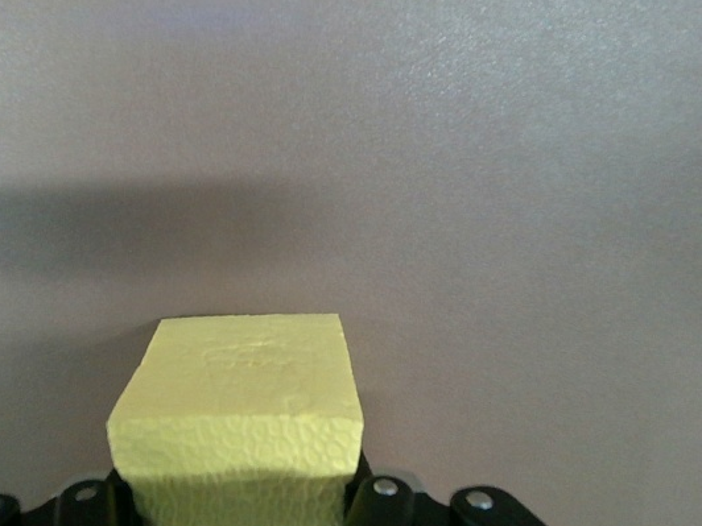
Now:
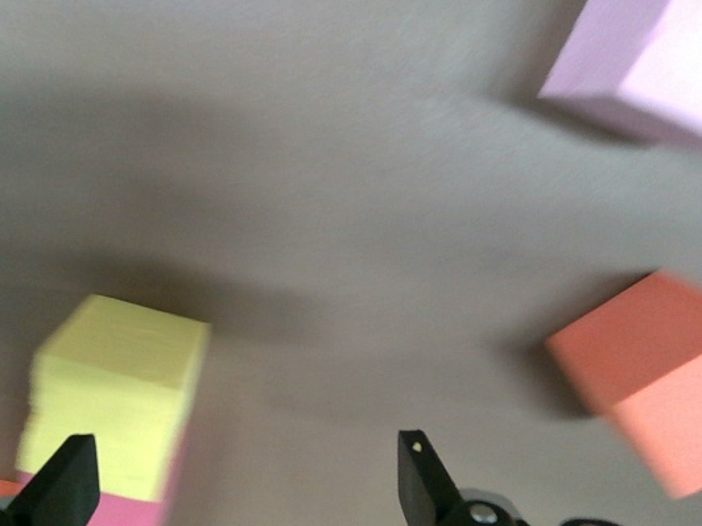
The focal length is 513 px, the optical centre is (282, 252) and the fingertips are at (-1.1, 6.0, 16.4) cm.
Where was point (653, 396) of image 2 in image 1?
out of view
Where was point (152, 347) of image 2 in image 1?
[275, 363]
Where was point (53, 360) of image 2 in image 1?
[125, 427]
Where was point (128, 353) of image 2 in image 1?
[243, 382]
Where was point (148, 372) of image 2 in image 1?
[287, 400]
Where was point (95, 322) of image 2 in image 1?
[173, 354]
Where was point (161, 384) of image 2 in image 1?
[317, 414]
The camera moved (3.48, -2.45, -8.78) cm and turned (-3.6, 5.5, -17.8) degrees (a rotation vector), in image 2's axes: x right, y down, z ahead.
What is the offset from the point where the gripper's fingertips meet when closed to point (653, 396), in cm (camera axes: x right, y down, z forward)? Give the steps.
Match in image 1: out of view, so can't triangulate
Depth by eye ~ 20.6 cm
Right of the camera ~ 15.1 cm
Down from the camera ~ 5.9 cm
Offset = (right, down, depth) - fingertips = (15.1, 5.9, 20.6) - (-1.1, 6.0, 16.4) = (16.2, -0.1, 4.2) cm
Would the fingertips close on that exact spot? no
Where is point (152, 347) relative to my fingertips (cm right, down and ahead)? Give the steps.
Match in image 1: (275, 363)
Lens distortion: small
With the camera's turn undone = (275, 363) rotated by (3.6, -5.5, 17.8) degrees = (198, 316)
Disparity in x = 198 - 152 = 46 px
Pixels from centre = 198 - 282 = -84 px
Depth = (focal length * move right - pixels from centre * move ahead) / disparity = (513 * 3.48 - (-84) * (-8.78)) / 46 = (1785.24 - 737.52) / 46 = 1047.72 / 46 = 22.8 cm
Right of the camera = (x - centre x) * depth / focal length = (152 - 282) * 22.8 / 513 = -5.8 cm
Down from the camera = (y - centre y) * depth / focal length = (347 - 252) * 22.8 / 513 = 4.2 cm
Offset = (right, down, depth) - fingertips = (-5.8, 4.2, 22.8) - (-1.1, 6.0, 16.4) = (-4.7, -1.8, 6.4) cm
Would the fingertips close on that exact spot? no
